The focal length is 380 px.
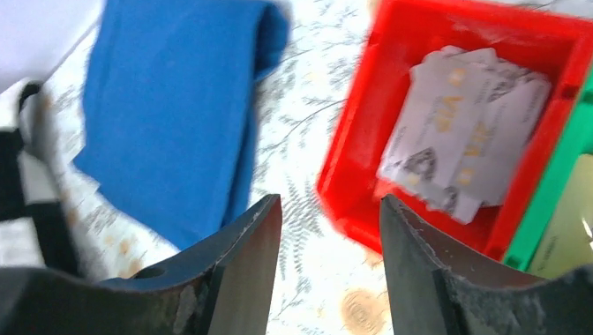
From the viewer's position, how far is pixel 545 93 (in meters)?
0.228

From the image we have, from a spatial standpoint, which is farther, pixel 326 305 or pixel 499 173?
pixel 326 305

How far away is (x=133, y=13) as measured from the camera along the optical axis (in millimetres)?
450

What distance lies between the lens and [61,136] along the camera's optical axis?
0.641m

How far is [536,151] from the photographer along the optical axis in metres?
0.180

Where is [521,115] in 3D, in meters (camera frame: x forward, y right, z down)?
(0.236, 0.148, -0.034)

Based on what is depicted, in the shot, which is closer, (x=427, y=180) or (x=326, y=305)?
(x=427, y=180)

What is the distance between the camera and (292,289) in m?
0.372

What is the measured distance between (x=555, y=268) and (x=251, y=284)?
222mm

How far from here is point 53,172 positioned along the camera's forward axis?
659 mm

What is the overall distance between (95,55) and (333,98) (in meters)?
0.329

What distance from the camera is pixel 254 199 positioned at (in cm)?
39.8

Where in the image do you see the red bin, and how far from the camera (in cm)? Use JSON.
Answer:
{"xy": [483, 5], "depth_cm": 19.4}

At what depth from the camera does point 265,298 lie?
120mm

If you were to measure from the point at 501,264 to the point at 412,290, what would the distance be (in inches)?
0.86

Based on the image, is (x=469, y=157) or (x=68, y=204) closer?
(x=469, y=157)

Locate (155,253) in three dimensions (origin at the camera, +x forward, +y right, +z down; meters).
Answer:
(0.499, -0.175, 0.108)

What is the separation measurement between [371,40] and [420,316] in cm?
18.8
